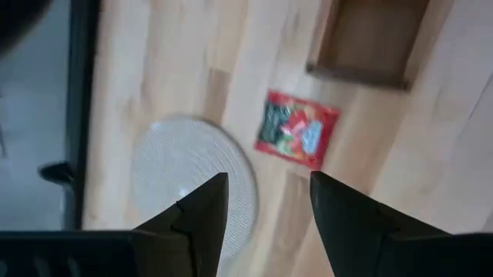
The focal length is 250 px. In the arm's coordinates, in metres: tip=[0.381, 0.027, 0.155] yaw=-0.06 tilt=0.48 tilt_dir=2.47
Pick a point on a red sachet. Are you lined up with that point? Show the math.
Red sachet: pixel (298, 138)
Where the gripper would land: (319, 148)
Error right in the picture ≈ -0.022 m
Error up in the picture ≈ 0.009 m
Picture right, in the arm's axes = (cos(yaw), sin(yaw)) = (cos(-0.06), sin(-0.06)) = (0.998, -0.060)
Picture up, in the arm's axes = (-sin(yaw), cos(yaw)) = (0.060, 0.998)
Move = error right · picture right + error up · picture up = -0.022 · (0.998, -0.060) + 0.009 · (0.060, 0.998) = (-0.021, 0.010) m
New position = tip + move = (0.381, 0.027) + (-0.021, 0.010) = (0.360, 0.037) m
Distance to move = √((-0.021)² + 0.010²) = 0.023 m
Lined up (within 0.02 m)? 0.023 ≥ 0.02, so no
